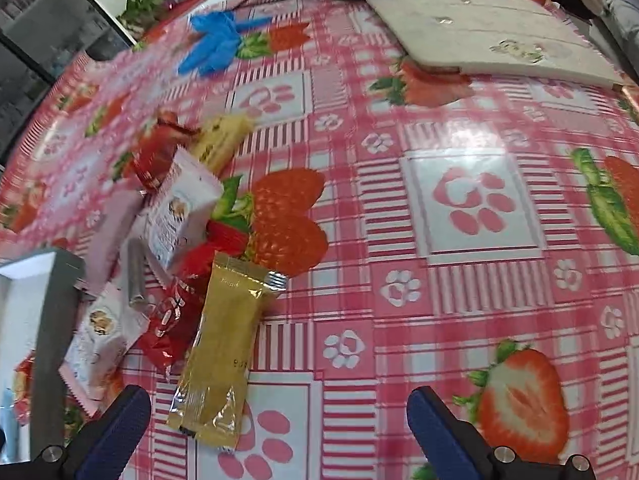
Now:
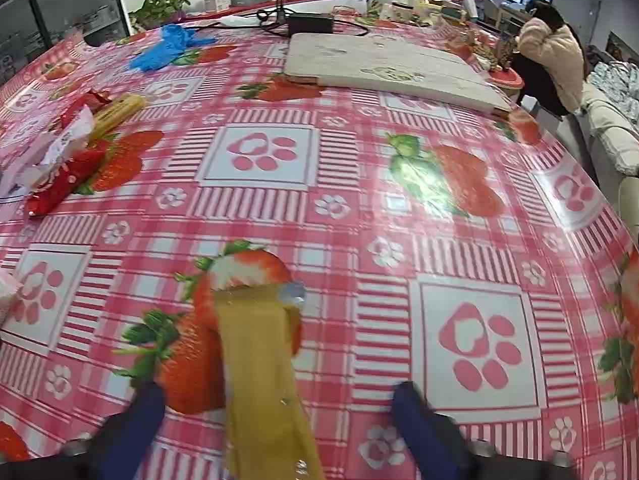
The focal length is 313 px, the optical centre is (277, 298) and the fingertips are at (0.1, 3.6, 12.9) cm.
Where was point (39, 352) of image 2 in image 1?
out of view
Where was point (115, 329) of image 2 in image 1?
[402, 474]
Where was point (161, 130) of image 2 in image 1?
[312, 167]
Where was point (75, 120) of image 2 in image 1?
[176, 174]
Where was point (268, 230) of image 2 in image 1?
[527, 321]
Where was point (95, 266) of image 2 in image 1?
[337, 403]
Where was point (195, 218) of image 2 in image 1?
[448, 317]
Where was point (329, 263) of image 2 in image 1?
[580, 348]
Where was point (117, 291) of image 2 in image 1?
[387, 432]
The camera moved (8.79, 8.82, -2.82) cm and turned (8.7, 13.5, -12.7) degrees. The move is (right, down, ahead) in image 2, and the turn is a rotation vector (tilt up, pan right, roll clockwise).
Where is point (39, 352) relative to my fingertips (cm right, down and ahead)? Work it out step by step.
In image 1: out of view, so can't triangulate
Depth ≈ 13.4 cm
Right of the camera ≈ -13.2 cm
Down from the camera ≈ 3.0 cm
From the fingertips = (right, down, depth) - fingertips = (-13.2, 3.0, 13.4) - (0.1, 3.6, 12.9) = (-13.3, -0.6, 0.5) cm
If I closed now, would that point be between the fingertips? no
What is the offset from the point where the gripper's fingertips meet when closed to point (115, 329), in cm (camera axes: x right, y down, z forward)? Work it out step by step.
In image 1: (402, 474)
Lens distortion: too large to triangulate
Depth ≈ 13.8 cm
Right of the camera ≈ -7.9 cm
Down from the camera ≈ 1.5 cm
From the fingertips = (right, down, depth) - fingertips = (-7.9, 1.5, 13.8) - (0.1, 3.6, 12.9) = (-8.0, -2.1, 0.9) cm
If I closed now, would that point be between the fingertips? no
